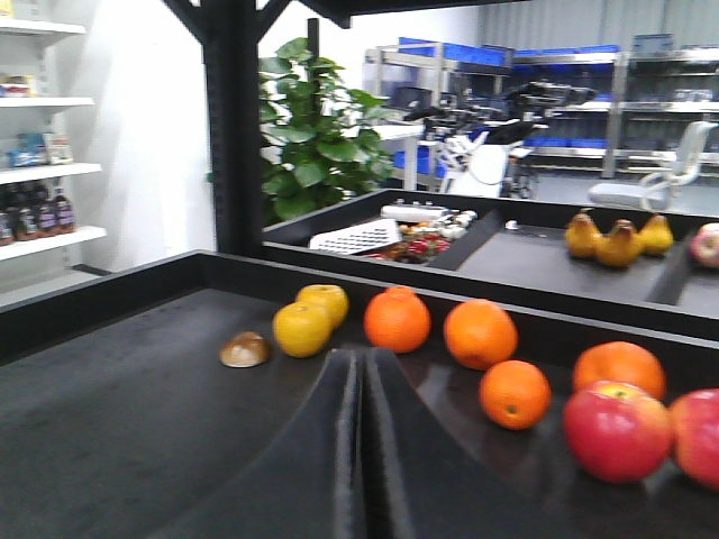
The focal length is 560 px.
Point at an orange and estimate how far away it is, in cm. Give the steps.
Position in the image: (515, 392)
Opposite edges: (482, 377), (546, 409)
Span in the image = √((546 − 482)² + (409 − 377)²) = 72 px
Real span ≈ 7.5 cm
Distance from the camera = focal length × real span ÷ span in the image = 560 × 7.5 ÷ 72 = 58.3 cm
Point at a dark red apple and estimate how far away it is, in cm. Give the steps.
Position in the image: (618, 427)
Opposite edges: (618, 382), (618, 483)
Span in the image = 483 − 382 = 101 px
Real span ≈ 9.1 cm
Distance from the camera = focal length × real span ÷ span in the image = 560 × 9.1 ÷ 101 = 50.5 cm
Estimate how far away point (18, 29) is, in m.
2.31
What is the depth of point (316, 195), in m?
2.45
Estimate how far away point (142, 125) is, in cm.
250.4
